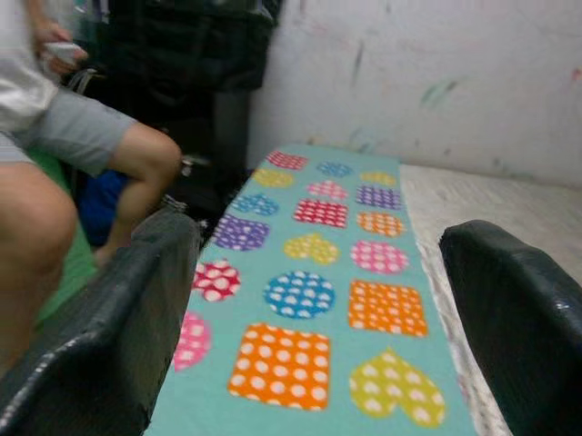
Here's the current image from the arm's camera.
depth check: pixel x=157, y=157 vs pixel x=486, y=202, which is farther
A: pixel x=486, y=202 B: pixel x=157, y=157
A
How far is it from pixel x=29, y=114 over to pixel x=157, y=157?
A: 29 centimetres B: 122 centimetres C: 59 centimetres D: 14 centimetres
A
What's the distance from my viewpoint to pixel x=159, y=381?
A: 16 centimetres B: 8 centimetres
B
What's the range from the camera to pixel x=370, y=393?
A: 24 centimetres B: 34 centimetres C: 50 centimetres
C
